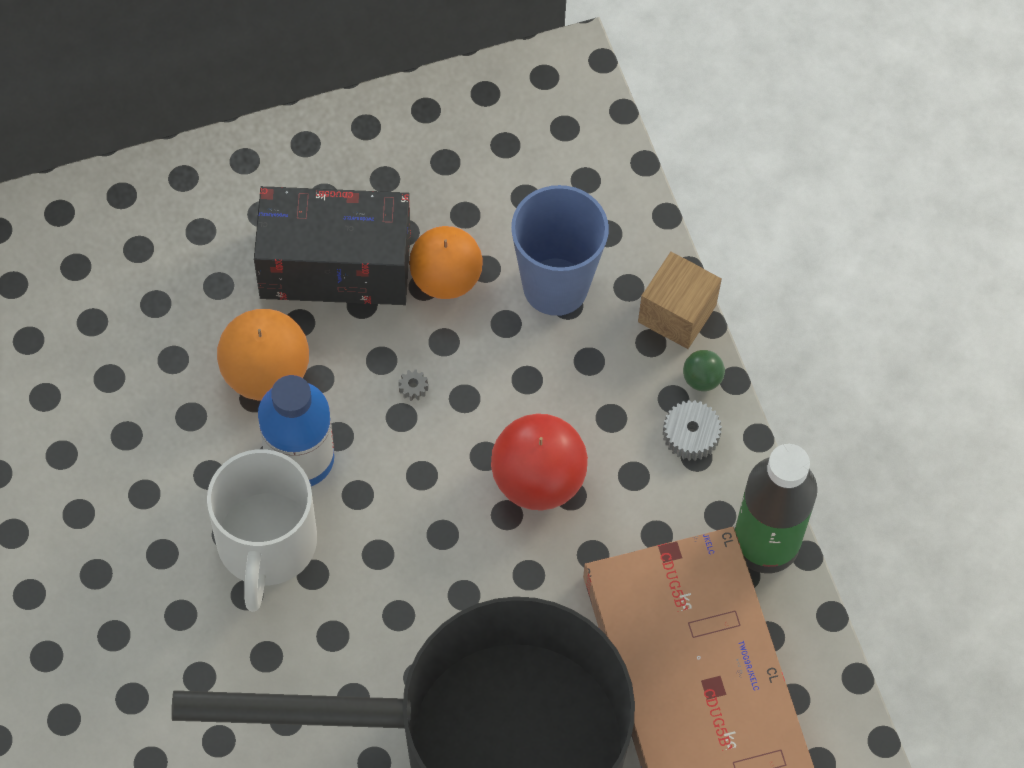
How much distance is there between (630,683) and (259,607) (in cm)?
29.8

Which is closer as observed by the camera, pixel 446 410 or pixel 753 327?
pixel 446 410

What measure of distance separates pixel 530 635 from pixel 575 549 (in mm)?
92

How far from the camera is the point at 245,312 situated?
2.07m

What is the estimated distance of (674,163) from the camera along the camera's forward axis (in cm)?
315.7

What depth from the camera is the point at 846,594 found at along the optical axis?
9.592 feet

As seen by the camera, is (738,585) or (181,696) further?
(738,585)

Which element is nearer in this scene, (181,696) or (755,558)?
(181,696)

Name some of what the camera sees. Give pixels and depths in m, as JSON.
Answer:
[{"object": "cube", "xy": [679, 300], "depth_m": 2.090}, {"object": "gear", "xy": [411, 390], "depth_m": 2.094}]

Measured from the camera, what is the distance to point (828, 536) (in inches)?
116.27

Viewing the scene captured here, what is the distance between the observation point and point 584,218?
2.09 m

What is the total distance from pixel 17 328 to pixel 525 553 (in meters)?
0.46

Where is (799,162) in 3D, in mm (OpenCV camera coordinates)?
(351, -270, 3161)

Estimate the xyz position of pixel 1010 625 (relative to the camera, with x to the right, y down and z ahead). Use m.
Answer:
(0.560, 0.271, 2.912)

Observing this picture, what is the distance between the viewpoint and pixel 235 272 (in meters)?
2.15

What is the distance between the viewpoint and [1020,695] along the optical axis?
2877 mm

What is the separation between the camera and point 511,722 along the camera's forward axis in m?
1.98

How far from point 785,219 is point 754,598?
1192mm
